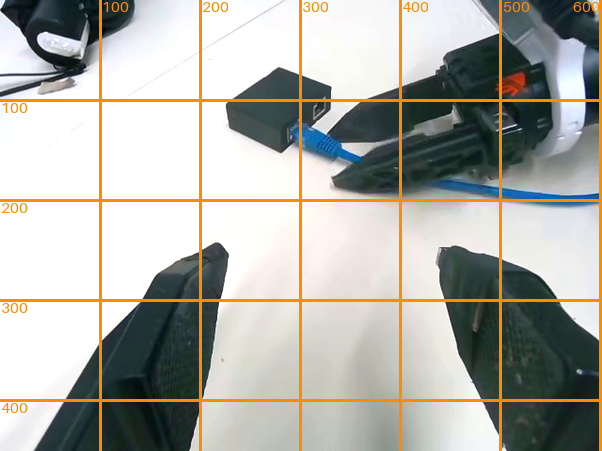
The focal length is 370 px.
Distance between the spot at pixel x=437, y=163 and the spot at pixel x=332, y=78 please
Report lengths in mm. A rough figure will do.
138
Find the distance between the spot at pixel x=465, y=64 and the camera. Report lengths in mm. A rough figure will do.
188
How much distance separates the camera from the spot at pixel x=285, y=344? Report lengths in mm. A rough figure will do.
154
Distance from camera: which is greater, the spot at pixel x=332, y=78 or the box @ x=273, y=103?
spot at pixel x=332, y=78
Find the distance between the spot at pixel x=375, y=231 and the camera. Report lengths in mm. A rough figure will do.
190
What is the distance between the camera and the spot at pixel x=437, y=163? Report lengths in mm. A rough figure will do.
181
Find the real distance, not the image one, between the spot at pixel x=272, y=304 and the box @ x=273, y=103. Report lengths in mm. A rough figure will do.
132
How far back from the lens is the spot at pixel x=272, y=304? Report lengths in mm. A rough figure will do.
167
